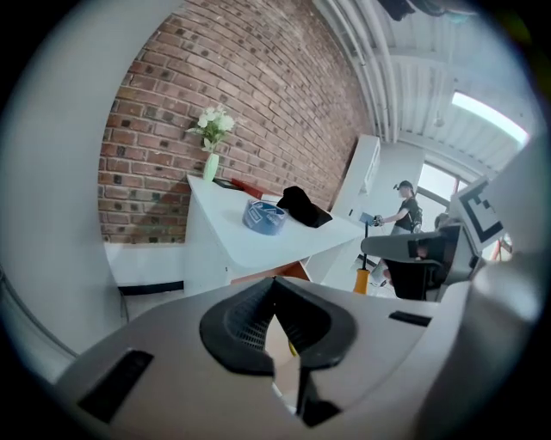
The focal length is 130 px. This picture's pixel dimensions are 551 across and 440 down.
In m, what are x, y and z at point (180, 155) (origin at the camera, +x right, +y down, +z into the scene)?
(-0.411, -0.269, 0.467)

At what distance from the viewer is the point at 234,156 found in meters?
0.637

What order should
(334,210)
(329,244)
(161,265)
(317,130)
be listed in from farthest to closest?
(334,210) → (317,130) → (161,265) → (329,244)

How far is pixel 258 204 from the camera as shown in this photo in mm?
301

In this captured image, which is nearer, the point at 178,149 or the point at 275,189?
the point at 178,149

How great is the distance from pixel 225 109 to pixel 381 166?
2.933 m

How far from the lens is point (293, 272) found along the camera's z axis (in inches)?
18.08

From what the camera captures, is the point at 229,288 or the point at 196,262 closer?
the point at 229,288

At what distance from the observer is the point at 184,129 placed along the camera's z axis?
1.395ft

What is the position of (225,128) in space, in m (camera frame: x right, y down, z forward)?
(-0.205, -0.373, 0.464)

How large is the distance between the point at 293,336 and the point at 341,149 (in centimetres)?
171.2

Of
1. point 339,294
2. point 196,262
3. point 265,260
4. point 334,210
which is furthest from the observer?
point 334,210

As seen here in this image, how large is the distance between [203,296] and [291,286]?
0.061m

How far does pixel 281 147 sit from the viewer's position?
2.611 feet

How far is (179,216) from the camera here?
57.8 cm

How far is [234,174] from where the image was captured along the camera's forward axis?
0.686 metres

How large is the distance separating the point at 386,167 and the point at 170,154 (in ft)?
10.552

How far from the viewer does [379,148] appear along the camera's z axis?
4.690 feet

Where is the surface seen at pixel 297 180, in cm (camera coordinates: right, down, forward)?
(19.6, -30.3, 105.4)

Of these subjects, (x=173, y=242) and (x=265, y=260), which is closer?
(x=265, y=260)

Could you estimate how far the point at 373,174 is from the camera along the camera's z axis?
178.8cm

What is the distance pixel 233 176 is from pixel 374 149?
68.72 inches

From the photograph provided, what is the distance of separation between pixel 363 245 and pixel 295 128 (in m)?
0.921
